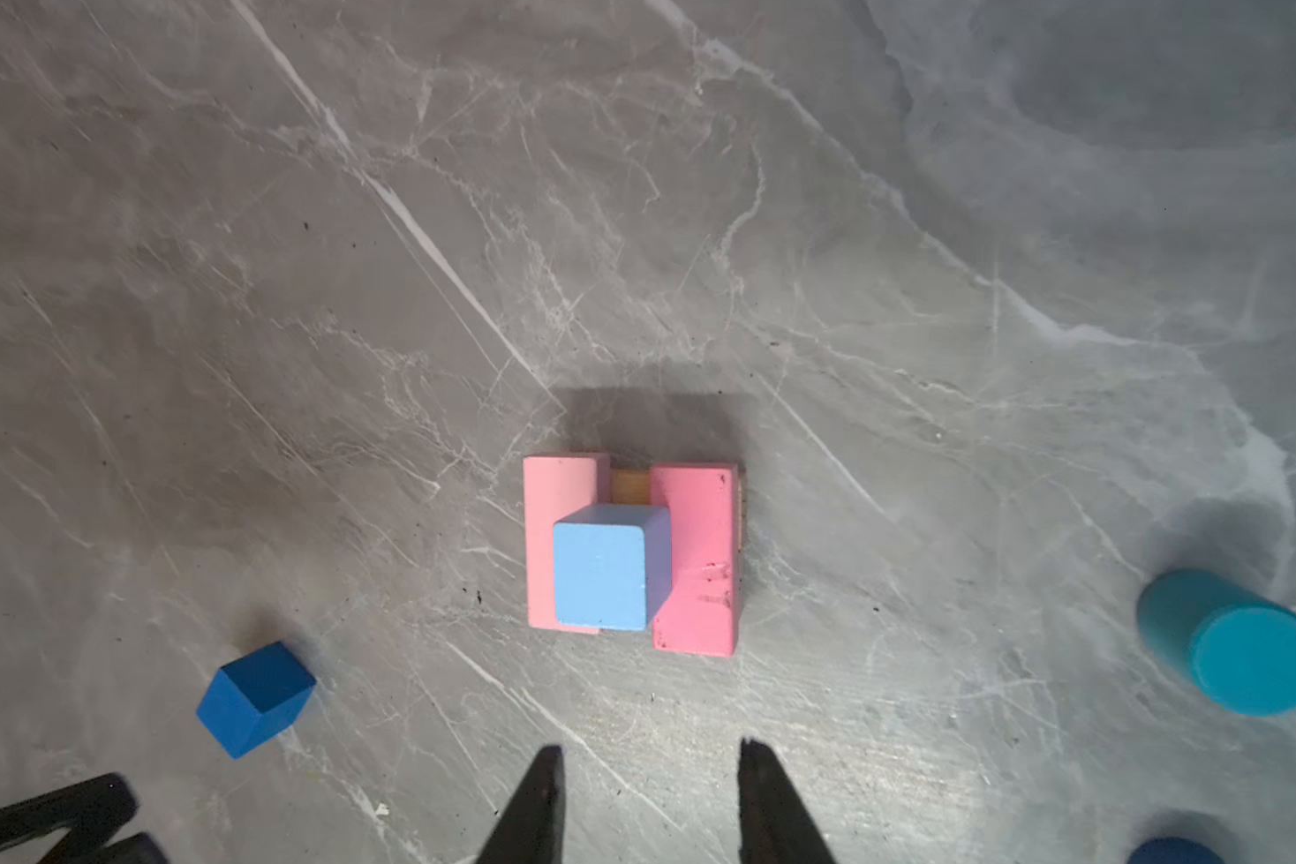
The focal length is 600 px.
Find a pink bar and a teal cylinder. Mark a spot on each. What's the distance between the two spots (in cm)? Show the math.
Pink bar: at (694, 627), depth ≈ 20.3 cm
Teal cylinder: at (1230, 638), depth ≈ 15.9 cm
Offset across the image ≈ 14.1 cm
Depth offset = 20.3 - 15.9 = 4.4 cm
Distance = √(offset across the image² + depth offset²) = √(14.1² + 4.4²) = 14.8 cm
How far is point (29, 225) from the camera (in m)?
0.326
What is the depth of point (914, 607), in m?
0.210
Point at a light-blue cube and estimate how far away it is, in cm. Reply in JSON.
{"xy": [612, 538], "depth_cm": 17.7}
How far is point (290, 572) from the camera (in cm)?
29.1
